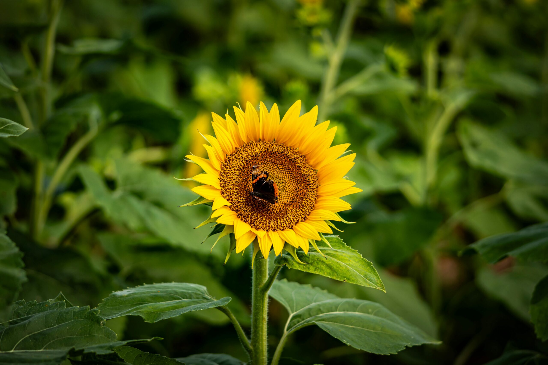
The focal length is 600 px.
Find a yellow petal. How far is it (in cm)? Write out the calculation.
Position in the image: (289, 122)
Edge pixels: (279, 142), (299, 100)
Size in the image = √((299 − 279)² + (142 − 100)²) = 47 px
True size ≈ 4.4 cm
Depth = focal length × true size / size in the image = 600 × 4.4 / 47 = 56.2 cm
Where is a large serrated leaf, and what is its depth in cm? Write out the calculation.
Position in the image: (348, 320)
Edge pixels: (274, 295), (437, 343)
Size in the image = √((437 − 274)² + (343 − 295)²) = 170 px
True size ≈ 16.0 cm
Depth = focal length × true size / size in the image = 600 × 16.0 / 170 = 56.5 cm
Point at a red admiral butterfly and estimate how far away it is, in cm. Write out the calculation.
Position in the image: (263, 186)
Edge pixels: (253, 165), (273, 203)
Size in the image = √((273 − 253)² + (203 − 165)²) = 43 px
True size ≈ 4.0 cm
Depth = focal length × true size / size in the image = 600 × 4.0 / 43 = 55.8 cm
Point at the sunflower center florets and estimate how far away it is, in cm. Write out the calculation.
Position in the image: (282, 174)
Edge pixels: (222, 163), (313, 205)
Size in the image = √((313 − 222)² + (205 − 163)²) = 100 px
True size ≈ 9.3 cm
Depth = focal length × true size / size in the image = 600 × 9.3 / 100 = 55.8 cm
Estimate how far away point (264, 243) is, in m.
0.509
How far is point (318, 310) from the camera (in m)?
0.579
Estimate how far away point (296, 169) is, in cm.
57.7
